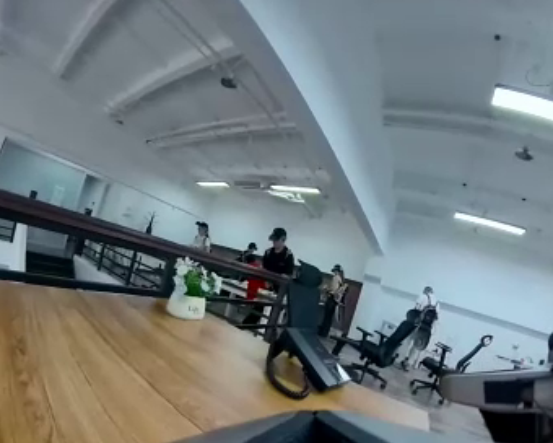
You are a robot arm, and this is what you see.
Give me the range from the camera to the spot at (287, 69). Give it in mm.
It's about 1391 millimetres away.
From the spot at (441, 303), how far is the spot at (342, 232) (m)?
It's about 2.515 metres.
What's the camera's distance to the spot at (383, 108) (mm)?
I'd estimate 2930 millimetres.
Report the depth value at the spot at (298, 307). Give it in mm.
It's roughly 1543 millimetres from the lens.
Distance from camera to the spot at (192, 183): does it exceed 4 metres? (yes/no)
Yes.
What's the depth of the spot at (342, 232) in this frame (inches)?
Roughly 205.5 inches.
